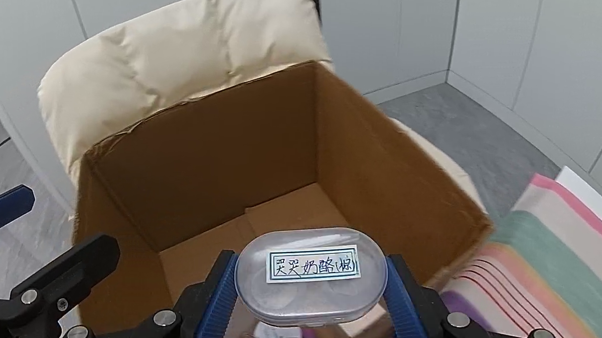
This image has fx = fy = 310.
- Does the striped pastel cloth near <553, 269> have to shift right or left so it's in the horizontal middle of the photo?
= left
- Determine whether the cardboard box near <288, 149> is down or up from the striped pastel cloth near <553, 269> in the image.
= up
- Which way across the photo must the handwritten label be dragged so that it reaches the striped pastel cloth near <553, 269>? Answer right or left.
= right
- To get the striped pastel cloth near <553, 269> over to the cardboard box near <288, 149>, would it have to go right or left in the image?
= left
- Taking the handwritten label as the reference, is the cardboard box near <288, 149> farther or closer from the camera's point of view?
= farther
